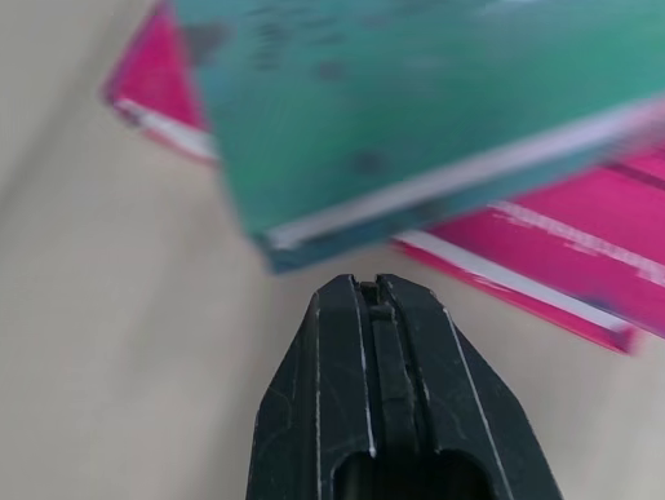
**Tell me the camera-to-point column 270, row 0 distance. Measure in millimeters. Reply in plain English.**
Estimated at 114 mm.

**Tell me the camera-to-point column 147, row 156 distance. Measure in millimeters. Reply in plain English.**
Estimated at 152 mm.

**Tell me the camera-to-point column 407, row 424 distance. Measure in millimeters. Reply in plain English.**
Estimated at 61 mm.

